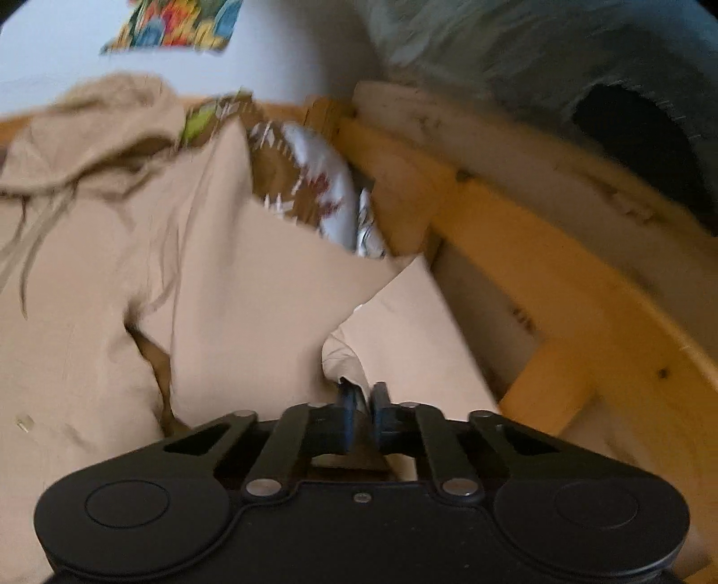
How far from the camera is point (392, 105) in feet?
1.197

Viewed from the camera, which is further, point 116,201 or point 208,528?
point 116,201

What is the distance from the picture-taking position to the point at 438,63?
201 millimetres

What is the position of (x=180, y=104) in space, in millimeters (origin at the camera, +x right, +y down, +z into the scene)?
(-245, -274, 331)

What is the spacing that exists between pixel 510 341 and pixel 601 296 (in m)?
0.085

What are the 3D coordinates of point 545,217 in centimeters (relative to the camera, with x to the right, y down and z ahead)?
(10.7, -5.6, 17.3)

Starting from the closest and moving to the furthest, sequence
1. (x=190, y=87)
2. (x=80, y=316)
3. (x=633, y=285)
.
(x=633, y=285) → (x=80, y=316) → (x=190, y=87)

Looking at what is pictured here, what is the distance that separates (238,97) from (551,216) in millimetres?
379

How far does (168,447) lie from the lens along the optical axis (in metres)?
0.066

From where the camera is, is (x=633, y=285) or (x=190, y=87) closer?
(x=633, y=285)

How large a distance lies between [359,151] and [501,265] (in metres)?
0.268

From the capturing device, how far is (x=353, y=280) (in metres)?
0.240

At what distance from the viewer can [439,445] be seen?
0.073 meters

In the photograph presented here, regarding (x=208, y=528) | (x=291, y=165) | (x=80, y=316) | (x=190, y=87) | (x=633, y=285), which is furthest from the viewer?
(x=190, y=87)

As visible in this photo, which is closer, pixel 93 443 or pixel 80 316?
pixel 93 443

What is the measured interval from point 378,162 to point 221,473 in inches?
13.61

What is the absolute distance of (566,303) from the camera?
162 mm

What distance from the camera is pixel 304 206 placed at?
290 mm

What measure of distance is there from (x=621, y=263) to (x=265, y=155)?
0.306 meters

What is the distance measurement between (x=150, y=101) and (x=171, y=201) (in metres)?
0.249

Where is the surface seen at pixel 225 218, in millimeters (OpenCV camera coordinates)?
(-90, -60, 198)

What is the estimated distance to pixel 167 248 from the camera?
0.764 feet

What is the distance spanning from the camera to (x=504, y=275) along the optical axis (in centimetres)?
19.9
